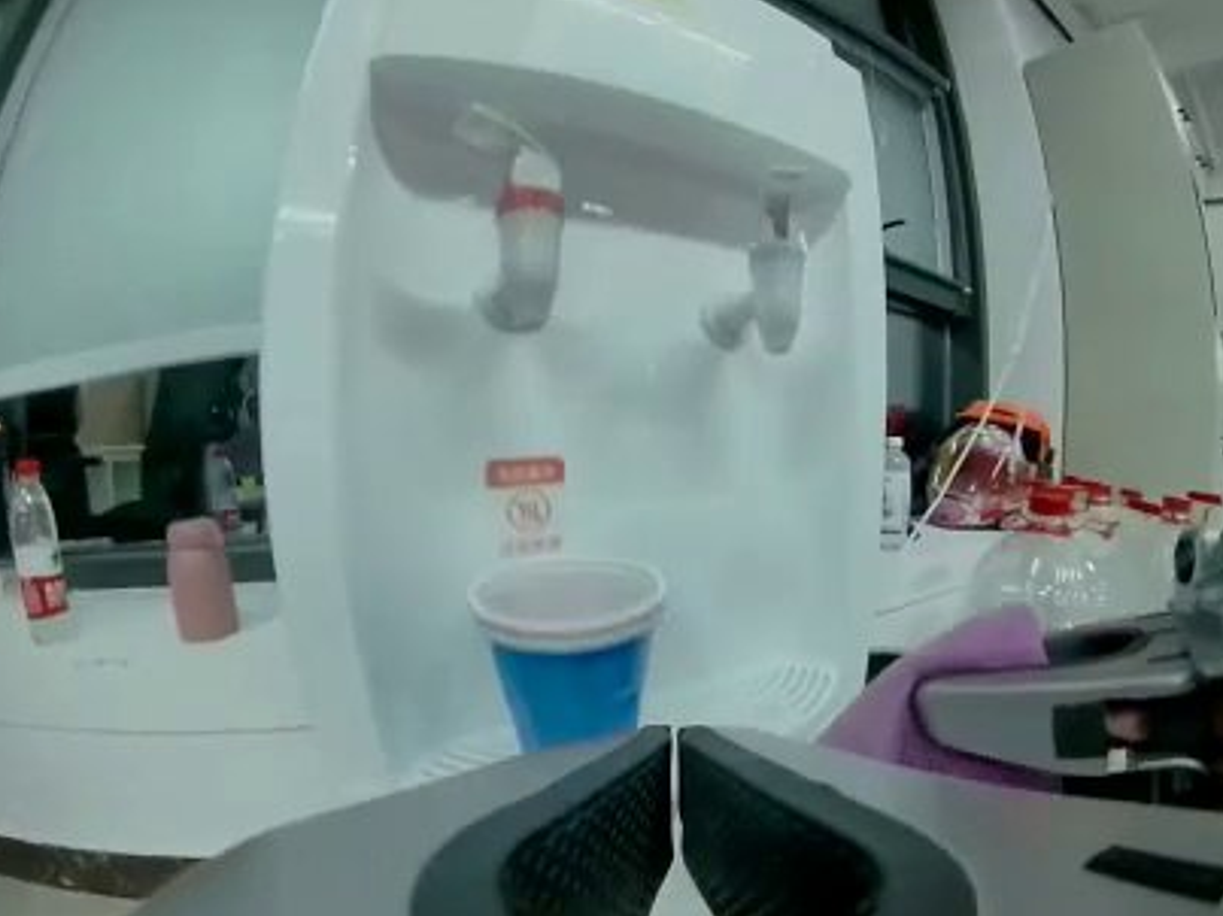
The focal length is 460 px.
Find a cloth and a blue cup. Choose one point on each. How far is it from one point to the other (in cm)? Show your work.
Cloth: at (966, 659), depth ≈ 15.4 cm
Blue cup: at (565, 653), depth ≈ 14.1 cm
Offset across the image ≈ 14.9 cm
Depth offset = 15.4 − 14.1 = 1.3 cm
Distance = √(offset across the image² + depth offset²) = √(14.9² + 1.3²) = 15.0 cm
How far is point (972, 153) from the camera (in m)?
1.079
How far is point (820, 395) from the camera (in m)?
0.250
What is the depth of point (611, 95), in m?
0.154
